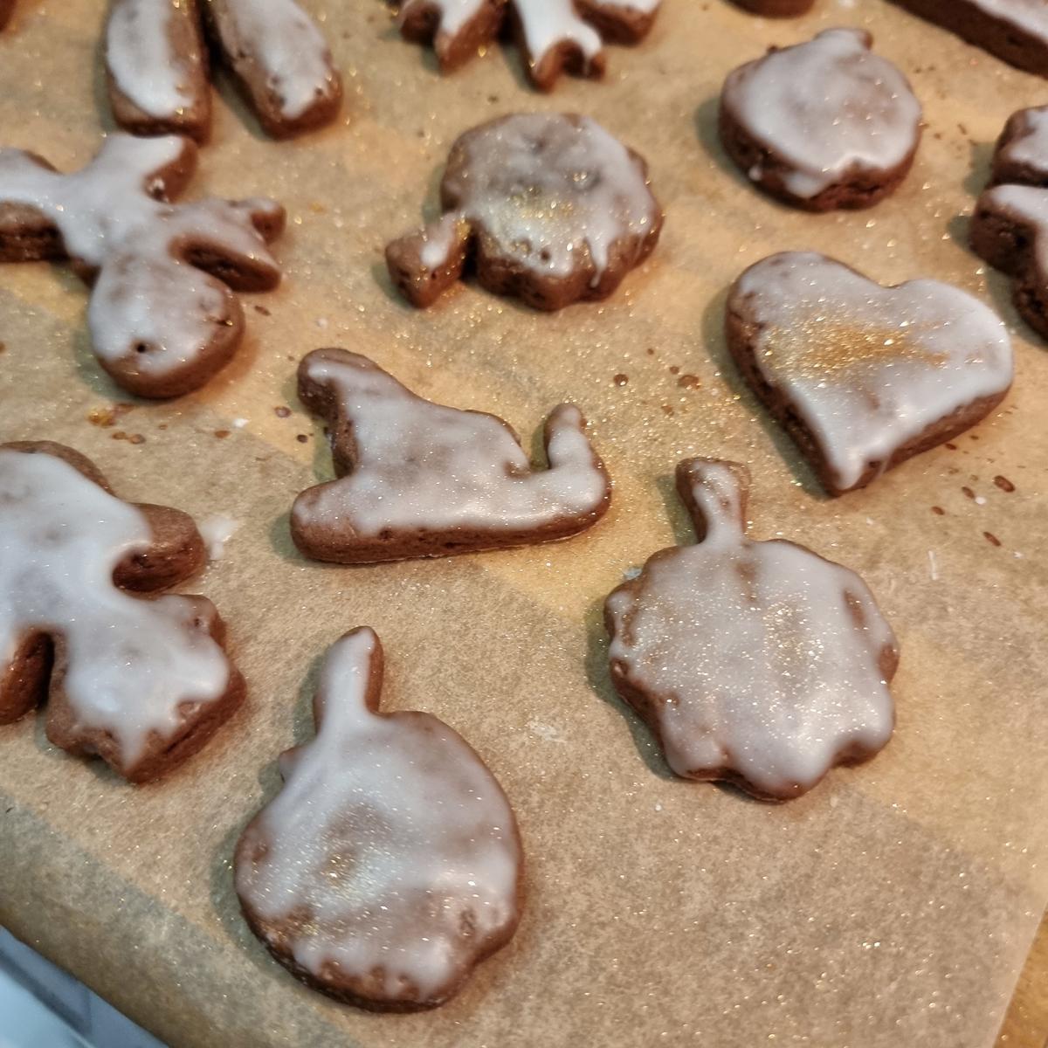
How wide do my fingers need to spread to hold the heart-shaped cookie @ (865, 361)? -> 2.3 in
Please tell me the depth of the heart-shaped cookie @ (865, 361) as seen from the camera. -> 12.1 in
